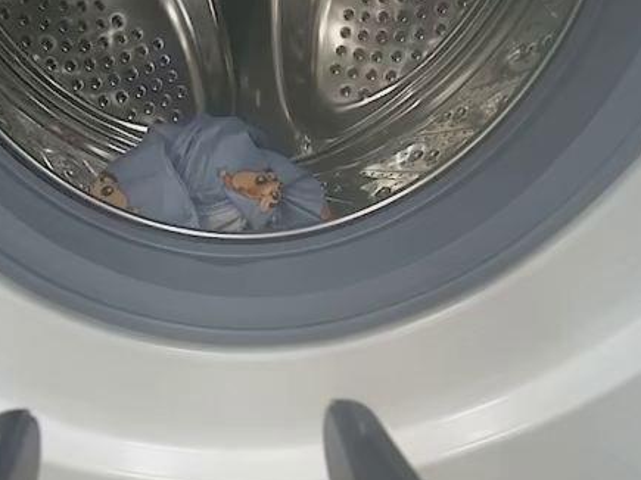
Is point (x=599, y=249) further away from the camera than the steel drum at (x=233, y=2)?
No

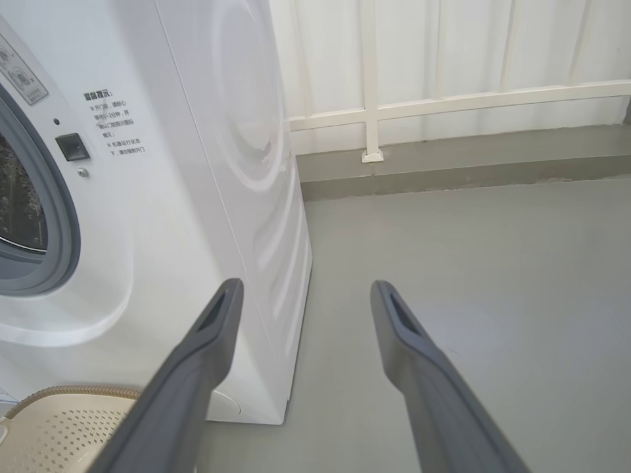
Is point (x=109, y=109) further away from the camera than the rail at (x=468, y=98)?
No

